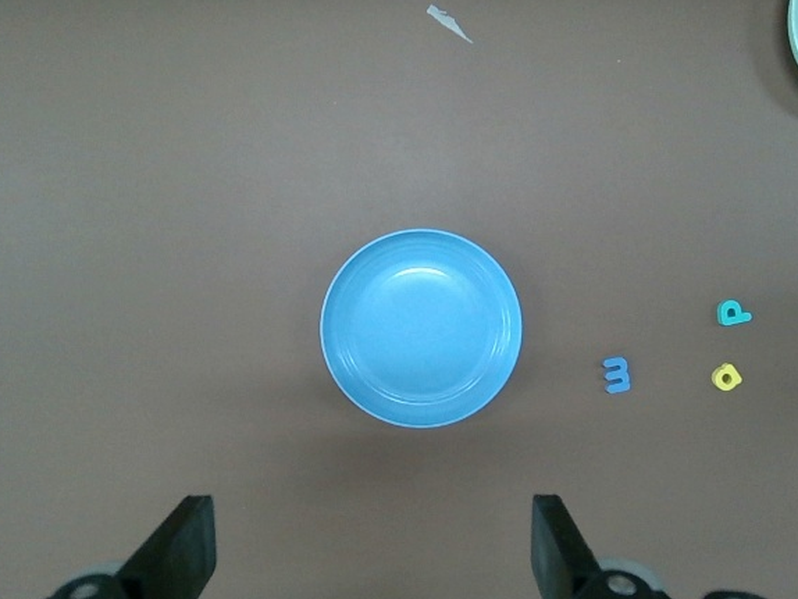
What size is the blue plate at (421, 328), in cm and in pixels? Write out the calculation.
True size ≈ 19.9 cm
Edge pixels: (320, 328), (522, 328)
Size in pixels = 522 - 320 = 202 px
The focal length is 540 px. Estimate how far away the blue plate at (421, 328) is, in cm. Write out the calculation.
Distance from the camera = focal length * true size / size in pixels = 540 * 19.9 / 202 = 53.2 cm
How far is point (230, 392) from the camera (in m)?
0.562
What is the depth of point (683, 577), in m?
0.583
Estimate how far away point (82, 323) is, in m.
0.555
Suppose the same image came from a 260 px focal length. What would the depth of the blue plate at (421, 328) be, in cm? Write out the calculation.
Distance from the camera = focal length * true size / size in pixels = 260 * 19.9 / 202 = 25.6 cm
